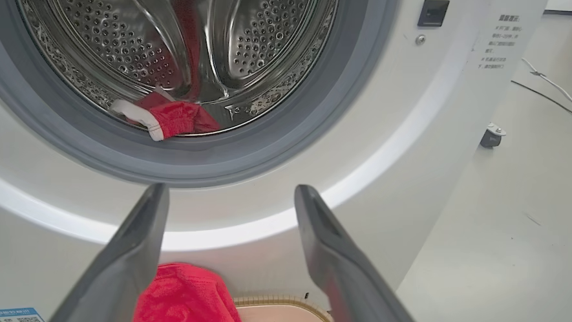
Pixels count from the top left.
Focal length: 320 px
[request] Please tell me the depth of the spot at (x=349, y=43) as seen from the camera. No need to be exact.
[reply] ~10 inches
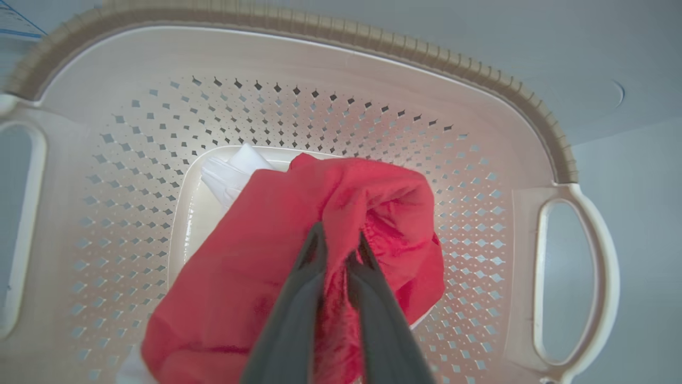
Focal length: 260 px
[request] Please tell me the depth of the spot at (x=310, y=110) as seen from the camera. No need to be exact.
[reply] ~7 inches
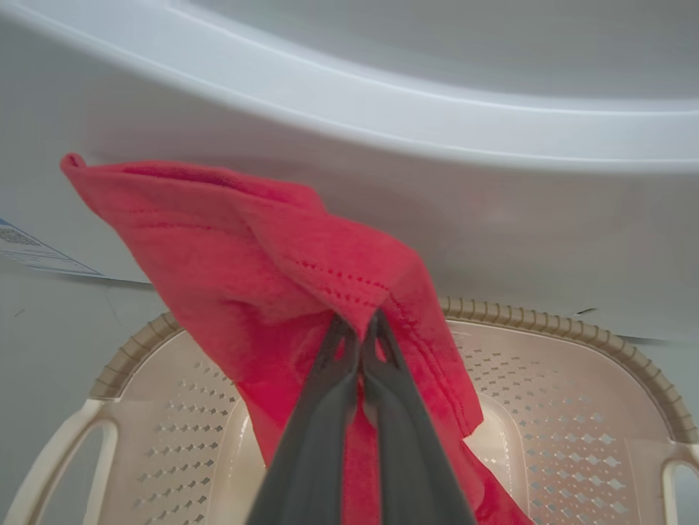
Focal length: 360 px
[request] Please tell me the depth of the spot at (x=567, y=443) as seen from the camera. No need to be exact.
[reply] ~9 inches
